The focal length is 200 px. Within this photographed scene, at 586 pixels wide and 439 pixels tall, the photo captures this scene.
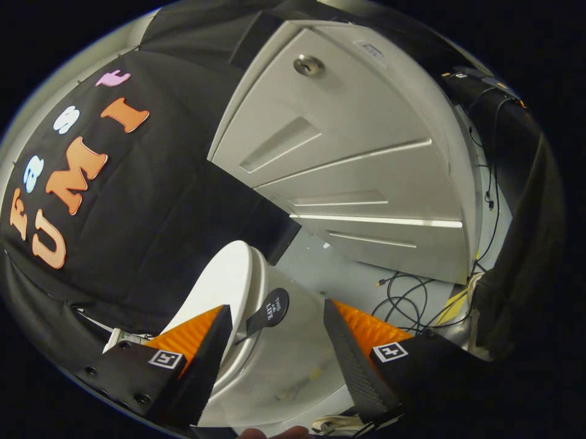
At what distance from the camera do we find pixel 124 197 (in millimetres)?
779

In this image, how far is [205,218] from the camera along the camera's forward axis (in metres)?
1.11

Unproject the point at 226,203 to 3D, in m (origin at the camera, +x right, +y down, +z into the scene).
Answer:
(-0.419, -0.118, 1.186)

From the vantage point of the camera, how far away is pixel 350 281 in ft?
2.18

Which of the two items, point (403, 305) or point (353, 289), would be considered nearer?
point (403, 305)

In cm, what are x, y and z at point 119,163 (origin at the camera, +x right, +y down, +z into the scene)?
(-95.2, -37.5, 72.2)

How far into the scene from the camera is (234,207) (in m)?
1.23

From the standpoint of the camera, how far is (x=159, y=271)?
3.129 feet

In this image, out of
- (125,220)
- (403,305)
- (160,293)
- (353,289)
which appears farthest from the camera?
(160,293)

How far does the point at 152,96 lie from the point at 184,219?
0.98 meters

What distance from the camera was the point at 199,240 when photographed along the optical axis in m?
1.11

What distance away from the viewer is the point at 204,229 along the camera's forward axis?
112.2 cm

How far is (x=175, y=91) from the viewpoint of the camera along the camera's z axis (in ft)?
2.65

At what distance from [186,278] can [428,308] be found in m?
1.27

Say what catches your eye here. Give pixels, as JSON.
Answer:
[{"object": "white panelled door", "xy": [349, 164]}, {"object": "bowl", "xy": [288, 365]}, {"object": "white toilet lid", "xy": [218, 283]}]

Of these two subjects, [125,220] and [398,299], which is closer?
[398,299]

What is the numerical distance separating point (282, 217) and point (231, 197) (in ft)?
1.45

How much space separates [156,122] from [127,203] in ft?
1.90
